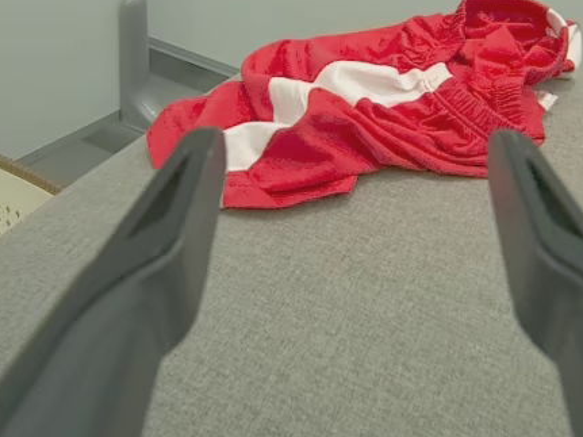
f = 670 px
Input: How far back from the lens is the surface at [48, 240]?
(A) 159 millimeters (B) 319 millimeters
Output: (B)
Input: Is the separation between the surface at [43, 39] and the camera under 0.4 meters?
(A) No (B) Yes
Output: (A)
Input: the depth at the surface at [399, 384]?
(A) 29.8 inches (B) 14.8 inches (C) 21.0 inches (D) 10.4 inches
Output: (D)
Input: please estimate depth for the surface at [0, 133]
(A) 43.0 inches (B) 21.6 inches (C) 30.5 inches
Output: (C)
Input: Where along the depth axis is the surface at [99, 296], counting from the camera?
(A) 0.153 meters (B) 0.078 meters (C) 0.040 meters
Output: (B)
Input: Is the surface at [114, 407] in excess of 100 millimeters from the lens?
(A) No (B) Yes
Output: (A)
